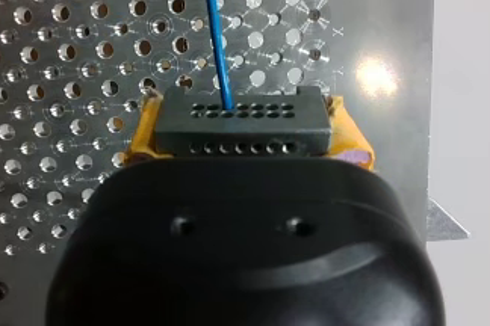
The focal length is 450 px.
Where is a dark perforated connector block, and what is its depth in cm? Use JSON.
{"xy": [276, 126], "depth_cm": 12.0}
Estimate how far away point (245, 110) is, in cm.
12.6
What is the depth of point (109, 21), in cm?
23.7
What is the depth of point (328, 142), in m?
0.121
